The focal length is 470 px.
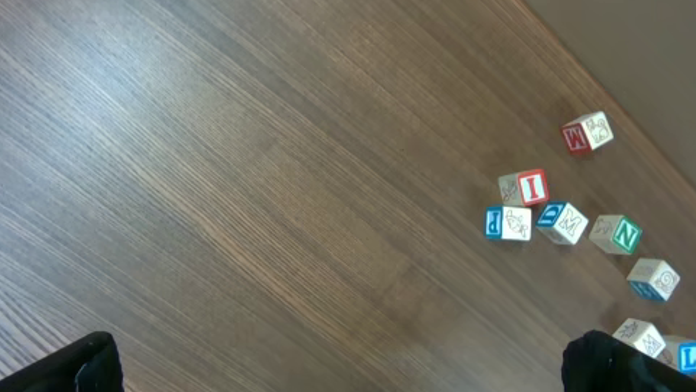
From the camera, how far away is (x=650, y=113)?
1.625 ft

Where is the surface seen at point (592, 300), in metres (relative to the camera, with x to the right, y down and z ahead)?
(0.253, 0.108, 0.482)

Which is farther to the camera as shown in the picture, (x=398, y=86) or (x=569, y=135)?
(x=569, y=135)

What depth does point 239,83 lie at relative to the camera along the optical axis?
40.4cm

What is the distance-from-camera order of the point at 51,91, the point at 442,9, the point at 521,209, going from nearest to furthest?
the point at 51,91 < the point at 521,209 < the point at 442,9

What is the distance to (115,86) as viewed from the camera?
0.378 meters

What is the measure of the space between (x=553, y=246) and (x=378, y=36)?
0.272m

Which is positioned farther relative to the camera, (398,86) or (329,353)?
(398,86)

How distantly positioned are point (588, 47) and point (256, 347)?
0.440 meters

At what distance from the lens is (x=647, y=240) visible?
1.659ft

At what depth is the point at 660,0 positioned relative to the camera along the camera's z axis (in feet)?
1.306

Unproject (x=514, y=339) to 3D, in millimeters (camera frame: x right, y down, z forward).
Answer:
(162, 139, 455)

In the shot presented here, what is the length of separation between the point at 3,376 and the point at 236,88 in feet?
0.920

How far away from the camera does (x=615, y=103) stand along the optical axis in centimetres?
50.7

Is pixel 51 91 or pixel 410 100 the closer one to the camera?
pixel 51 91

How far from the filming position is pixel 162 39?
0.390 metres

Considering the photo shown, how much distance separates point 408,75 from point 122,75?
9.85 inches

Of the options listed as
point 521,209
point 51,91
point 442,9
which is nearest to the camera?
point 51,91

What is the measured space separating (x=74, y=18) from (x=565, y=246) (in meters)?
0.493

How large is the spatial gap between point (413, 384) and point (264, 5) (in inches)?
14.37

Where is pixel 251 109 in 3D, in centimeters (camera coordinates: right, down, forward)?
(-8.3, -7.5, 40.5)

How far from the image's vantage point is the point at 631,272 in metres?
0.491

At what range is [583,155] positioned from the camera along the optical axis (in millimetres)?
491
